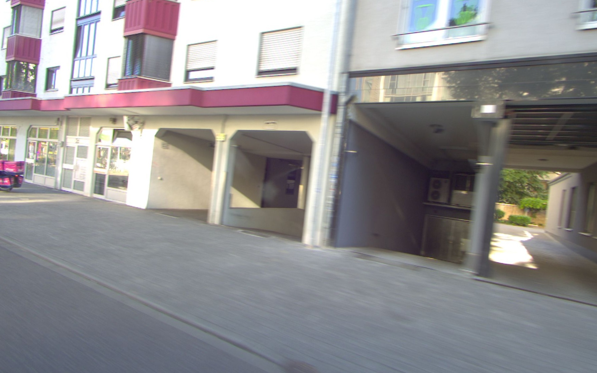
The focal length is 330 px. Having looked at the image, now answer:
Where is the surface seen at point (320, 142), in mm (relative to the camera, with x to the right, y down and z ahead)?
(563, -1085, 8480)

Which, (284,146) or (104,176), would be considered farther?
(104,176)

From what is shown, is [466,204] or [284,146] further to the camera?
[466,204]

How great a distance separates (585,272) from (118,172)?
58.9 ft

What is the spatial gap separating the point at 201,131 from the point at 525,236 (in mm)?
18684

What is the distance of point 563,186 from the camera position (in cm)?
1906

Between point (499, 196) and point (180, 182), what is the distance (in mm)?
11247

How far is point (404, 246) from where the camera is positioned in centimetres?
1502

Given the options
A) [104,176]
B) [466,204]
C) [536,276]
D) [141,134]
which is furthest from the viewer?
[466,204]

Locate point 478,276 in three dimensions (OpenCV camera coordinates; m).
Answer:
(3.83, 1.85, 6.89)

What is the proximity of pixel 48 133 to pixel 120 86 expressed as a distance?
754 cm

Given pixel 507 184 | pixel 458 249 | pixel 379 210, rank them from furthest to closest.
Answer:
1. pixel 507 184
2. pixel 458 249
3. pixel 379 210

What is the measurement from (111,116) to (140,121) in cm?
187

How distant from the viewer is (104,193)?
13.9m

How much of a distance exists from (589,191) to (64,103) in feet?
71.2

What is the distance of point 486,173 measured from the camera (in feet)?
26.2

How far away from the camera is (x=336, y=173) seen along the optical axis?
8.29m

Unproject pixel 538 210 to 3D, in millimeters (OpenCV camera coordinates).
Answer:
(28377, 2695, 38248)

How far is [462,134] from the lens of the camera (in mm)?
11044

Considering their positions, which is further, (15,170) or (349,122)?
(15,170)

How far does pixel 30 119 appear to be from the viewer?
1777 cm

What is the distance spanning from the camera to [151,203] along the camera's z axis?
12469 millimetres

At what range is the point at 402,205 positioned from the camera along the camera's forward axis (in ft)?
45.7
